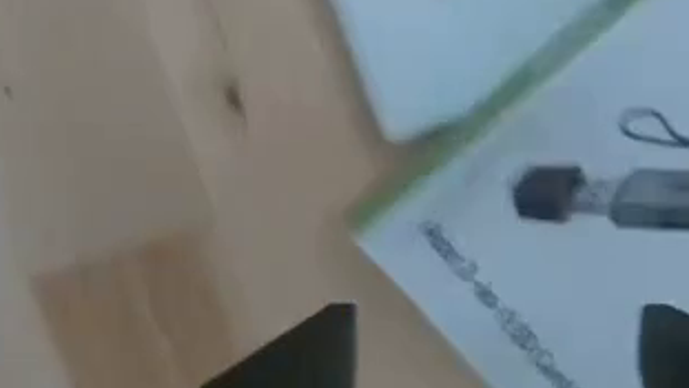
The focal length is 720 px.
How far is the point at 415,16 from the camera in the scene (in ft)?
0.493

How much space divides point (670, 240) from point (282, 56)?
0.310ft

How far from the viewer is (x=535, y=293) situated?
0.479 ft

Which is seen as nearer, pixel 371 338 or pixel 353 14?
pixel 353 14

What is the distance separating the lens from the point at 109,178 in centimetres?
16.9

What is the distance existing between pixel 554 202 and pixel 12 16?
123mm

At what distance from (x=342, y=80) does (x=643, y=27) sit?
0.221 ft

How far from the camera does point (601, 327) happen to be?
14.8cm

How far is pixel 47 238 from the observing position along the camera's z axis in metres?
0.170

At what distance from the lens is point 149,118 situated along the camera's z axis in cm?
16.8

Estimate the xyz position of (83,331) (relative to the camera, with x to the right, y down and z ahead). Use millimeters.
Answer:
(-59, 31, 171)

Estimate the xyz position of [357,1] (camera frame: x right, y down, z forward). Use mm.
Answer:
(3, -40, 150)

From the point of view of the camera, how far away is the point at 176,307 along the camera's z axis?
17.1 cm

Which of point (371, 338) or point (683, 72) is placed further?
point (371, 338)

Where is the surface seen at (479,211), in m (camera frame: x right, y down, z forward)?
(0.027, 0.004, 0.142)

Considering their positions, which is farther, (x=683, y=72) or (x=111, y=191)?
(x=111, y=191)

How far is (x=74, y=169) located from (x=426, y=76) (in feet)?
0.266

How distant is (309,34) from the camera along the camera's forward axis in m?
0.167

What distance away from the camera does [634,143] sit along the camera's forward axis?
0.140 metres

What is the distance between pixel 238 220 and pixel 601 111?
3.31 inches

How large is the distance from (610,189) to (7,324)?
13.6cm
